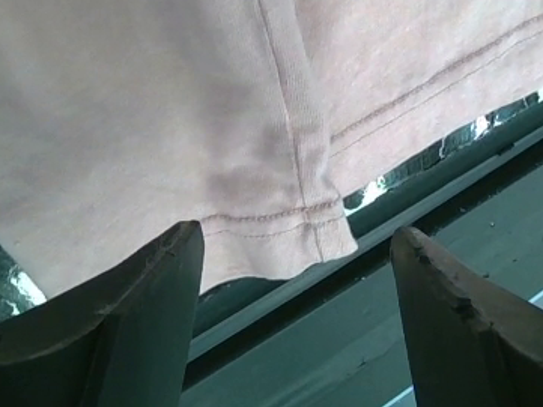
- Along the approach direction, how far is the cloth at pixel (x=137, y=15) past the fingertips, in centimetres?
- ~4.1 centimetres
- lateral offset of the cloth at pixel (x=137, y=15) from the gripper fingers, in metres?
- Left by 0.040 metres
